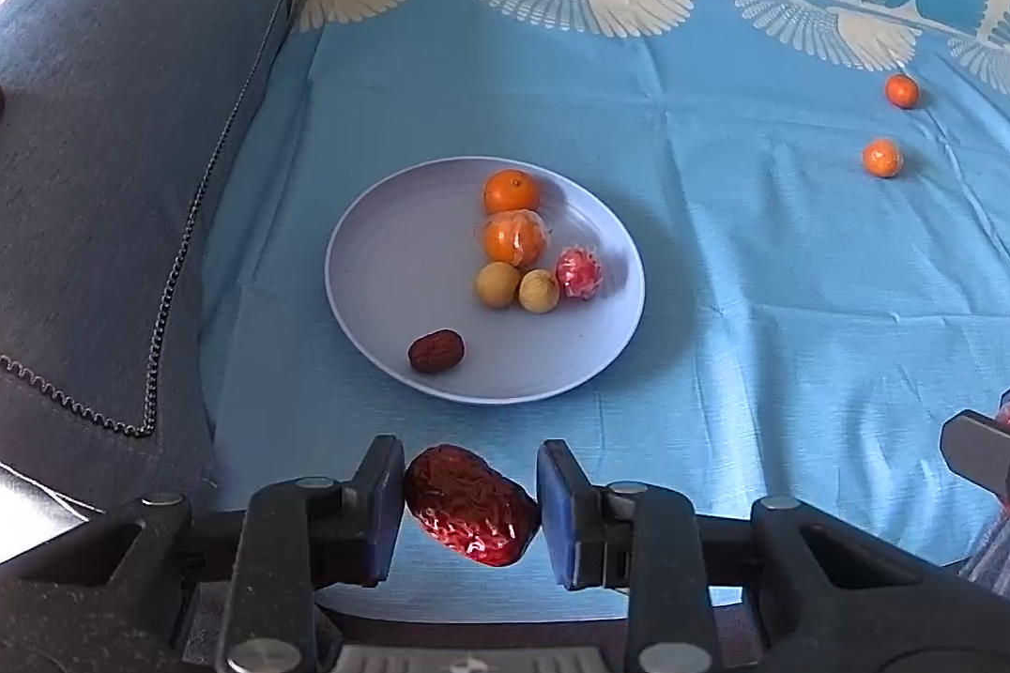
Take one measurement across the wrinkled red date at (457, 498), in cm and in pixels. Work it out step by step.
Real span ≈ 2.9 cm
Edges: (410, 464), (527, 548)
Span in the image = √((527 − 410)² + (548 − 464)²) = 144 px
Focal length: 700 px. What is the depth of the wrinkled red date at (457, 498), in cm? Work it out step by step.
Distance = focal length × real span ÷ span in the image = 700 × 2.9 ÷ 144 = 14.1 cm
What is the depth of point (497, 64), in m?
0.62
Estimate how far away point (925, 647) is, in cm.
5.4
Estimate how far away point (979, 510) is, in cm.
35.8
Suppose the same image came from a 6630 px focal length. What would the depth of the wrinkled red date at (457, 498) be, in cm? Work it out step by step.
Distance = focal length × real span ÷ span in the image = 6630 × 2.9 ÷ 144 = 133.5 cm
